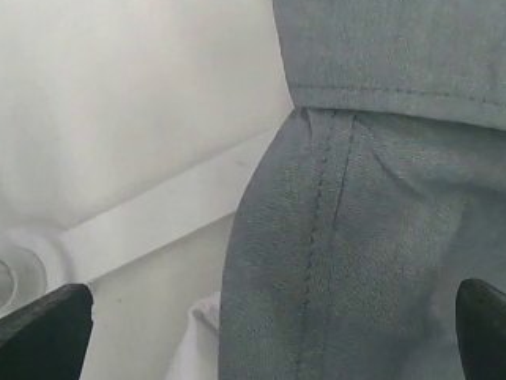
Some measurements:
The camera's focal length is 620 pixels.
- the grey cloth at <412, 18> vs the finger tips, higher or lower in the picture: higher
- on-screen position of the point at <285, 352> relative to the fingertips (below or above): below
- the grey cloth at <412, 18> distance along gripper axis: 0.049 m
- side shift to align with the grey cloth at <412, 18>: right by 0.034 m
